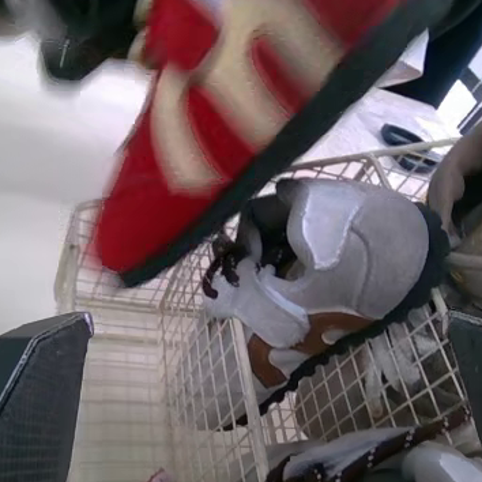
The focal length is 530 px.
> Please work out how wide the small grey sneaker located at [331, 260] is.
8.0 centimeters
